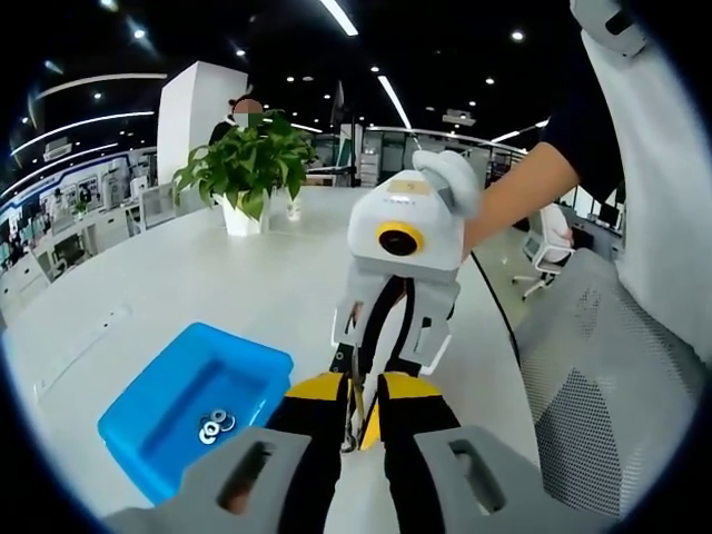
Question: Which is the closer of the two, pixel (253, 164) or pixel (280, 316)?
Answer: pixel (280, 316)

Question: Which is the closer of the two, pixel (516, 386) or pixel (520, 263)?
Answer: pixel (516, 386)

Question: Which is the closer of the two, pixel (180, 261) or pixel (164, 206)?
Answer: pixel (180, 261)

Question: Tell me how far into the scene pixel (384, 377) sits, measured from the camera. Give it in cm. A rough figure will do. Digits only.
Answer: 10

